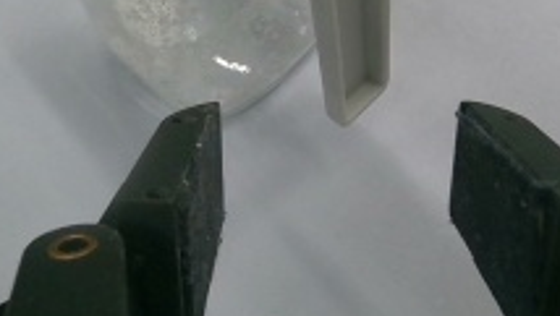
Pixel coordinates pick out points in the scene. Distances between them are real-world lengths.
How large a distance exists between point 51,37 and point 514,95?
17.6cm

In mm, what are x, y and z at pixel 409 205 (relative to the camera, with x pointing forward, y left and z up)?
(177, -40, -14)

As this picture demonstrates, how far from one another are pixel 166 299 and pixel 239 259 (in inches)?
3.97

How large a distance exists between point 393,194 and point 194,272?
0.371 feet

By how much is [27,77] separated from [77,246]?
0.550ft

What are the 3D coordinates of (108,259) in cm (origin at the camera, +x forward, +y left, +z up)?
(6.7, 2.0, -1.2)

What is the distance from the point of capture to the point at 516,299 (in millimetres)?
83

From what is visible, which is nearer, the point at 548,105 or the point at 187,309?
the point at 187,309

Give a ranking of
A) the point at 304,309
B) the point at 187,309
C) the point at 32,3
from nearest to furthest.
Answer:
the point at 187,309 → the point at 304,309 → the point at 32,3

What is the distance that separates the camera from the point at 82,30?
0.225 m

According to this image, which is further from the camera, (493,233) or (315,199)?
(315,199)

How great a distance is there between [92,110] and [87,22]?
44mm

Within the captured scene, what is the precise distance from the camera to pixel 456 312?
16.1 cm

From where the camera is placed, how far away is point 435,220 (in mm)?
174

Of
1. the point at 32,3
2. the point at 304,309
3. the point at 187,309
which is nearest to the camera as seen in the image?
the point at 187,309

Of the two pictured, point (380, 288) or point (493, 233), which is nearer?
point (493, 233)

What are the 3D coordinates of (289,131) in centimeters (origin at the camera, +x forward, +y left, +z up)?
(19.4, -0.3, 0.9)

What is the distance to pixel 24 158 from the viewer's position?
0.654 ft

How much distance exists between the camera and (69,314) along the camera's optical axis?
59mm

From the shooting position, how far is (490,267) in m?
0.091

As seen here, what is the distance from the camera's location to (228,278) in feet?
0.566

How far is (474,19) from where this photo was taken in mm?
209

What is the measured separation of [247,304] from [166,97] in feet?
0.264
